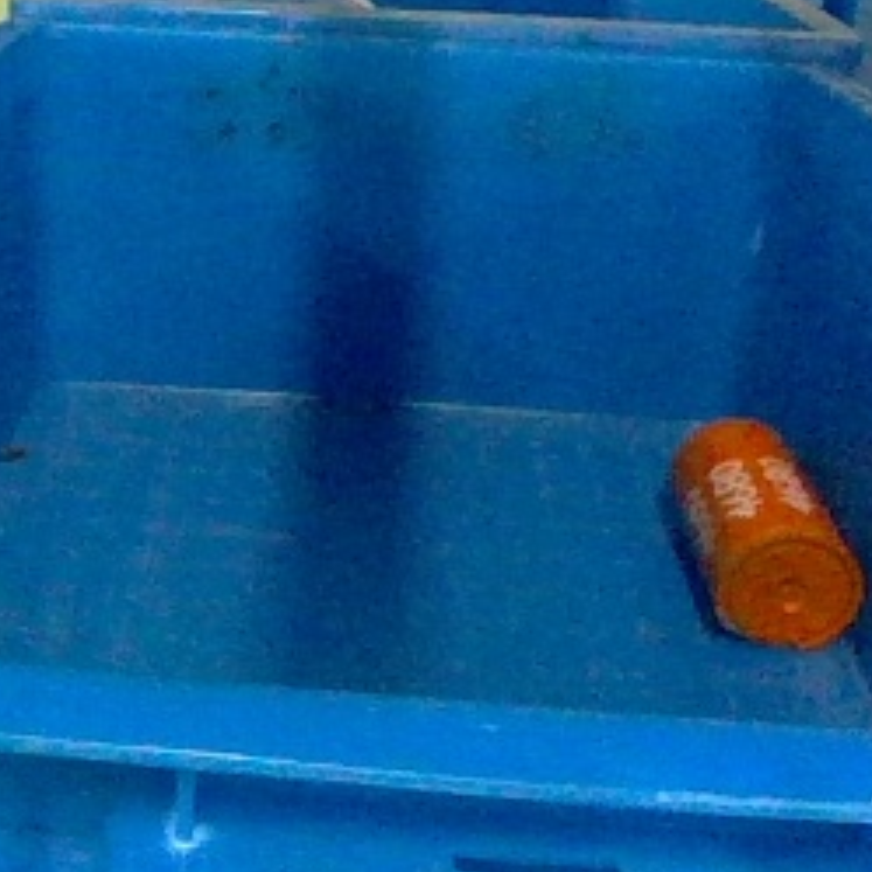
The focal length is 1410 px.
Prompt: Please say whether the orange cap at pixel <779, 572> is narrow enough for gripper fingers that open to 3 cm.
Response: No

Prompt: Which direction, right or left, gets the orange cap at pixel <779, 572> over to the large blue container at pixel <218, 383>?
Response: Left

Prompt: To reach the large blue container at pixel <218, 383> in this image, which way should the orange cap at pixel <779, 572> go vertically?
Response: Up

